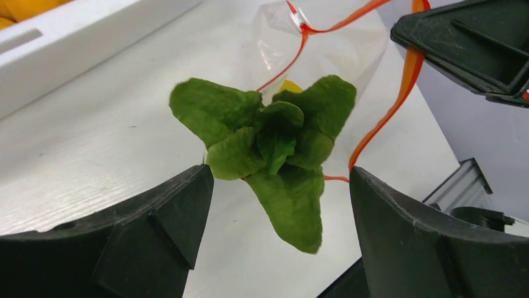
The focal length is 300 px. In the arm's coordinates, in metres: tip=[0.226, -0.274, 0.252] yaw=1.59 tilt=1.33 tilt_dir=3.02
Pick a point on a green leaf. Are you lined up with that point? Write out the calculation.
Green leaf: at (289, 190)
Where the gripper would land, going straight down: (267, 177)
Gap right in the image ≈ 0.012 m
Gap up in the image ≈ -0.007 m
Image right, in the arm's axes = (cos(yaw), sin(yaw)) = (cos(1.59), sin(1.59)) = (-0.019, 1.000)
Image up, in the arm's axes = (-sin(yaw), cos(yaw)) = (-1.000, -0.019)
Move = gap right · image right + gap up · image up = 0.012 · (-0.019, 1.000) + (-0.007) · (-1.000, -0.019) = (0.007, 0.012) m
Target = tip + move = (0.226, -0.274) + (0.007, 0.012) = (0.233, -0.262) m
Distance to move = √(0.007² + 0.012²) = 0.014 m
Lined up (within 0.02 m)? 0.014 < 0.02, so yes
